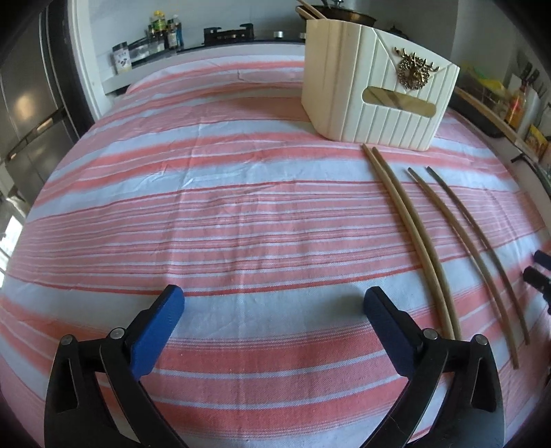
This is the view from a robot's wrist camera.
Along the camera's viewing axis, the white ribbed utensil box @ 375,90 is 5.7 in out.
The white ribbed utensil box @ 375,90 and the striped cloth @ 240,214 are 6.3 in apart.
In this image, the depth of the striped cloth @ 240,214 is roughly 5.5 in.
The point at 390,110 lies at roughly 6.4 in from the camera.
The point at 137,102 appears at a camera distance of 12.0 in.
